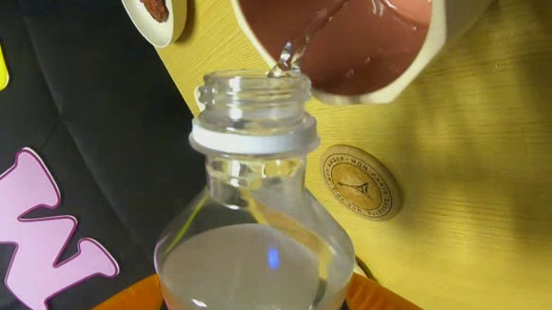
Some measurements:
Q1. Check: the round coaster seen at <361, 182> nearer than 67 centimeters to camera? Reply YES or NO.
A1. YES

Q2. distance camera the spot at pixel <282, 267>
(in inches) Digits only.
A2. 3.1

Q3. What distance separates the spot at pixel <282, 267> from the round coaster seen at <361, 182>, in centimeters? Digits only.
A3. 25.7

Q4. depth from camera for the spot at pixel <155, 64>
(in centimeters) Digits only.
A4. 63.1

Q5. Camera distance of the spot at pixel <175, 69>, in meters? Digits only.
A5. 0.546

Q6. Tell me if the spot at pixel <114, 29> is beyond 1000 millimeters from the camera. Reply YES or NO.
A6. NO

